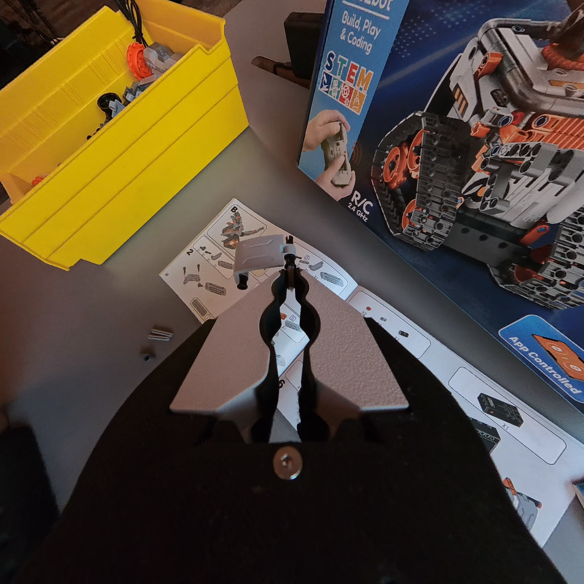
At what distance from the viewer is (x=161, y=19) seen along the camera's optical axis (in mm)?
298

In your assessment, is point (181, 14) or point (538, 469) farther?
point (181, 14)

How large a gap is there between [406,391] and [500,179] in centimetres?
13.1

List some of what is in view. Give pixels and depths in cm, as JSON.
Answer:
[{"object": "kit box", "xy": [442, 158], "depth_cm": 14.6}, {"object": "instruction booklet", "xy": [415, 342], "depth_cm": 19.3}, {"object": "loose grey pins", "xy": [160, 335], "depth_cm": 24.9}, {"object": "worktop", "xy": [95, 316], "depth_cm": 27.9}, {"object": "yellow bin", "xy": [126, 177], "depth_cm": 25.7}]

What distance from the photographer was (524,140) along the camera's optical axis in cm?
11.6

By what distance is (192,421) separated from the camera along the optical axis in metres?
0.062

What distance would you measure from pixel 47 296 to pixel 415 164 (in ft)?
1.383

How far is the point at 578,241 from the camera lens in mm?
115

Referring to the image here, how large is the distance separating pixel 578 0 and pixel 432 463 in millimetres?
171

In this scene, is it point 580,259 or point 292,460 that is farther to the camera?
point 580,259

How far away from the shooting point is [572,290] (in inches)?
4.83

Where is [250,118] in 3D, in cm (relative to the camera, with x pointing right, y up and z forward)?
(-5.6, 23.6, 33.3)

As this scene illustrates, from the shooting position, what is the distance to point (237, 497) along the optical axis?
0.149 feet

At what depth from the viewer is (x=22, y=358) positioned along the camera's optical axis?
281 millimetres

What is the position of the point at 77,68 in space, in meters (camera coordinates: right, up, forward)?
(-0.278, 0.290, 0.318)

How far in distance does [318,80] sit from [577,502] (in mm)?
334

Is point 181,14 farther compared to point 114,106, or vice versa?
point 114,106

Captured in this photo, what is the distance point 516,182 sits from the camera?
0.124 m
